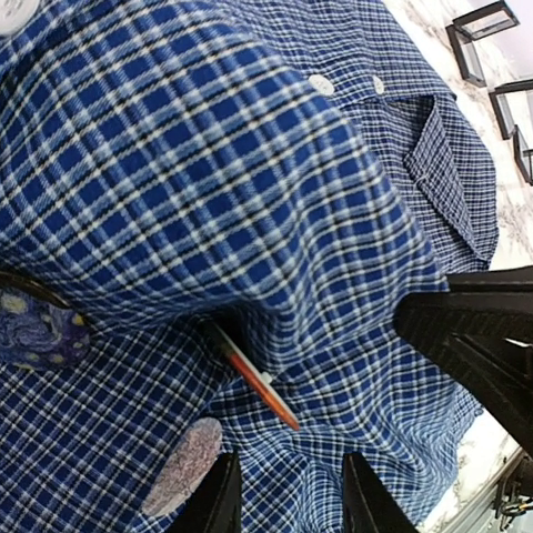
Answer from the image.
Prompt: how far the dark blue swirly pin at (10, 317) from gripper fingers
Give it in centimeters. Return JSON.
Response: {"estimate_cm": 8.7}

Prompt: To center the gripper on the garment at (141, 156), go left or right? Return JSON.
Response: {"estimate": "left"}

